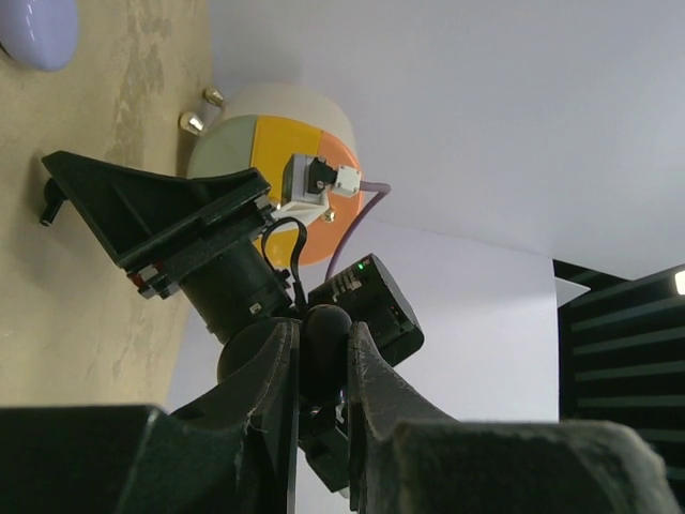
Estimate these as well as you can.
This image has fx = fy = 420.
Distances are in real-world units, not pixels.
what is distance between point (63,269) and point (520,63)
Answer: 0.631m
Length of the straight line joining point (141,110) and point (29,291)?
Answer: 0.206m
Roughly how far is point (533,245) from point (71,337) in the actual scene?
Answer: 1.088m
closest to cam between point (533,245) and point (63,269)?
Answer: point (63,269)
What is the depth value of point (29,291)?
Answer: 0.265m
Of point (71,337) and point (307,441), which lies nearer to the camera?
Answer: point (307,441)
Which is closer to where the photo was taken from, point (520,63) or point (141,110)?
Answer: point (141,110)
